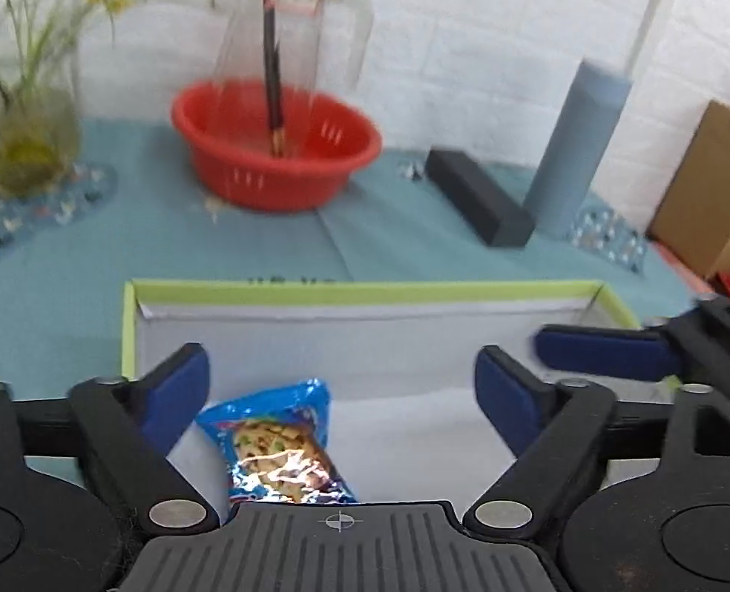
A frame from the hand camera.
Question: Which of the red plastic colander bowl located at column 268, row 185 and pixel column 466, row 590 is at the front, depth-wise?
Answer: Pixel column 466, row 590.

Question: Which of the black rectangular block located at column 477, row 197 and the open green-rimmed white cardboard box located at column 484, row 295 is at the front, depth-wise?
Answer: The open green-rimmed white cardboard box.

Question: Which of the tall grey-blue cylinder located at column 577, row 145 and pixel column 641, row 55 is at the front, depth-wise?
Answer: The tall grey-blue cylinder located at column 577, row 145.

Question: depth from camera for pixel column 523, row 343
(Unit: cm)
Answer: About 34.8 centimeters.

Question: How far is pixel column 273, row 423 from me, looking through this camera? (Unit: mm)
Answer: About 264 millimeters.

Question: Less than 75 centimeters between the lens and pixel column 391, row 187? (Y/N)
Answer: Y.

